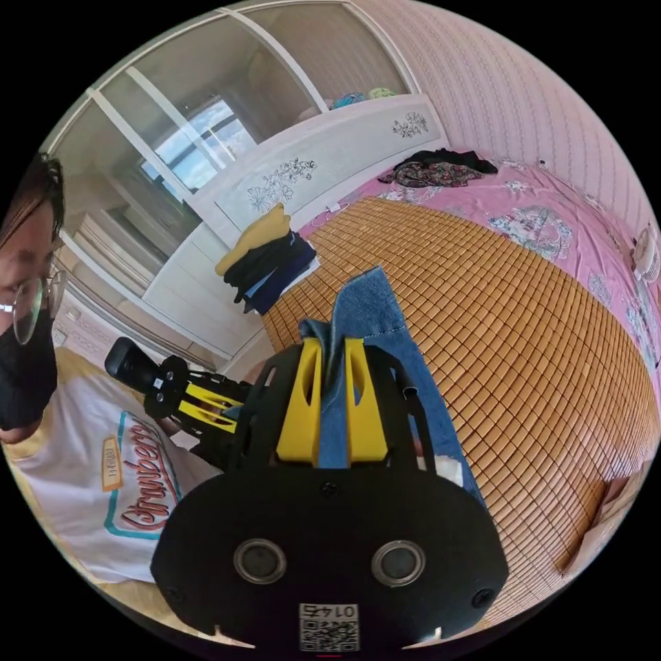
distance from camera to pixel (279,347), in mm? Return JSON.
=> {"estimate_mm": 583}
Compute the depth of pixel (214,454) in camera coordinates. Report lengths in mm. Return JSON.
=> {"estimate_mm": 332}
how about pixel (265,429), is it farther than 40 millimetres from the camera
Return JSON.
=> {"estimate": true}
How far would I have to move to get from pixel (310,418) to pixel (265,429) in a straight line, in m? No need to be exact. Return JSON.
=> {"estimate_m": 0.02}
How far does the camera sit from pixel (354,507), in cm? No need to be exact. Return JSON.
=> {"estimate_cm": 4}
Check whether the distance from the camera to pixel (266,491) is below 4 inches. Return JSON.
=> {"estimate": true}
